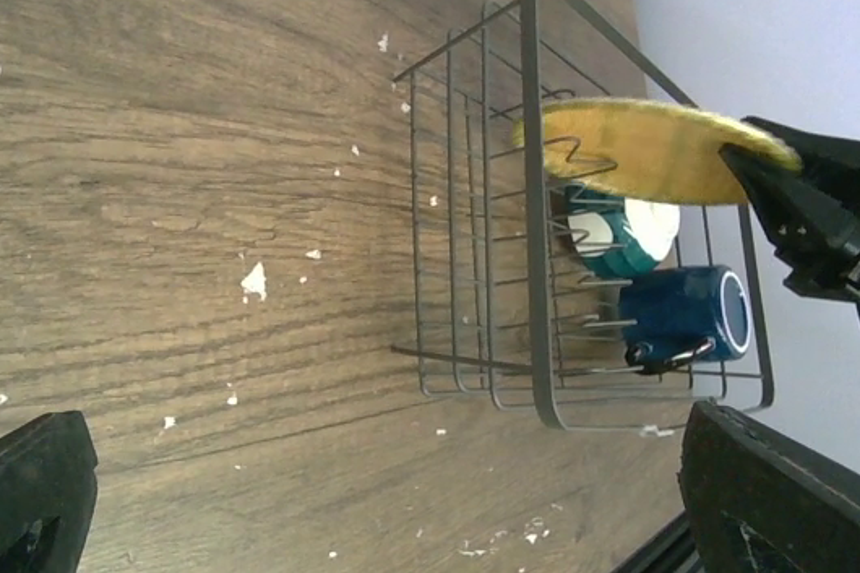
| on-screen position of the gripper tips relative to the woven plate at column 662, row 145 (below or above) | Below |
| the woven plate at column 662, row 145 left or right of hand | Right |
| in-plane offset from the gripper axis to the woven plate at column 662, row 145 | 18cm to the right and 6cm down |
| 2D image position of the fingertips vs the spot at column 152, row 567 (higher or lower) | Higher |
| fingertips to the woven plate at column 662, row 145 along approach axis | 31cm |
